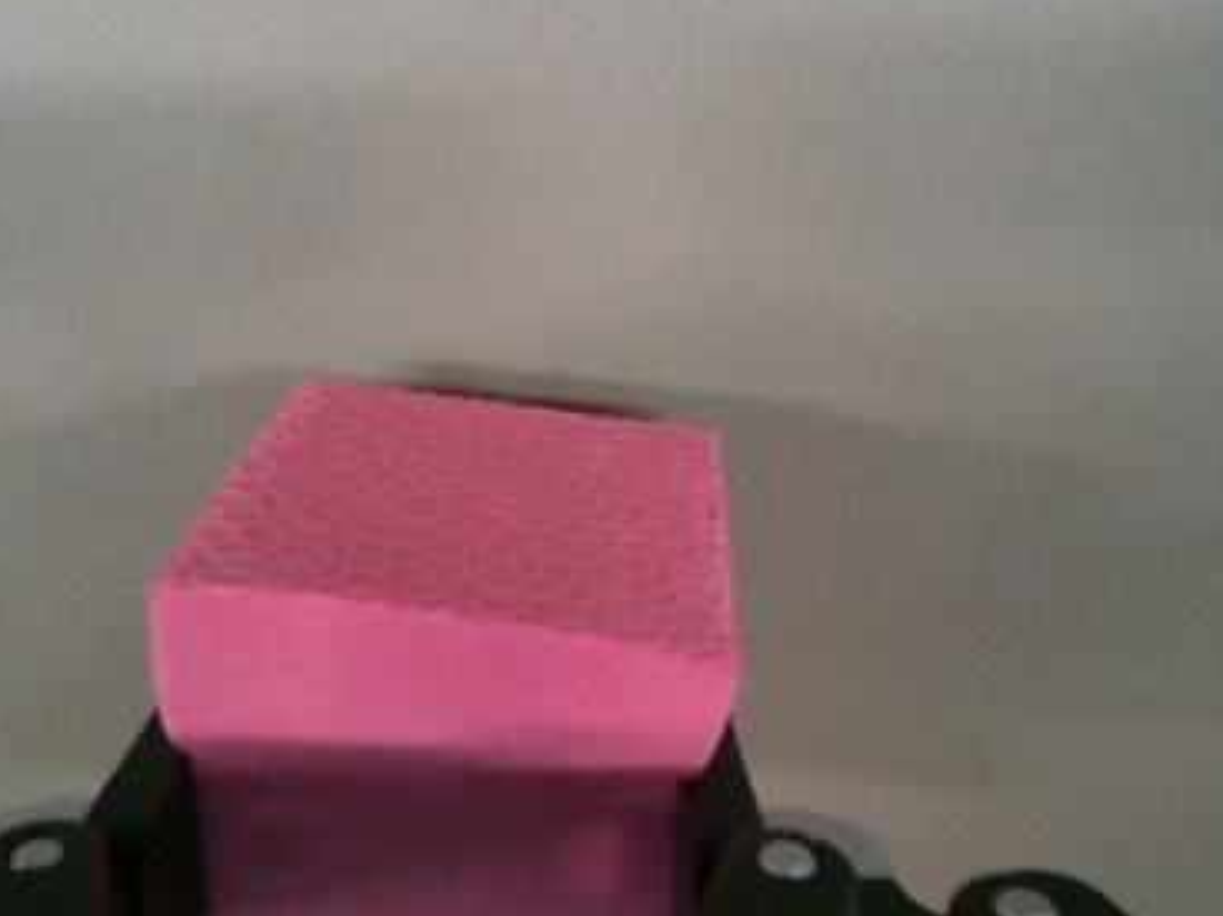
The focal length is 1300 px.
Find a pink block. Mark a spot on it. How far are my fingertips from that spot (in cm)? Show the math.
Where the fingertips would meet: pixel (446, 782), depth ~ 16.4 cm
Pink block: pixel (444, 637), depth ~ 13.1 cm
Forward = object depth - fingertip depth = 13.1 - 16.4 = -3.3 cm
Right of the fingertips ~ 0.2 cm
Down from the fingertips ~ -2.7 cm
Straight-line distance = sqrt(forward**2 + right**2 + down**2) = sqrt((-3.3)**2 + 0.2**2 + (-2.7)**2) = 4.3 cm
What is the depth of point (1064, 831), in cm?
21.6
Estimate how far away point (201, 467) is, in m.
0.209
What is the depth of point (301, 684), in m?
0.133
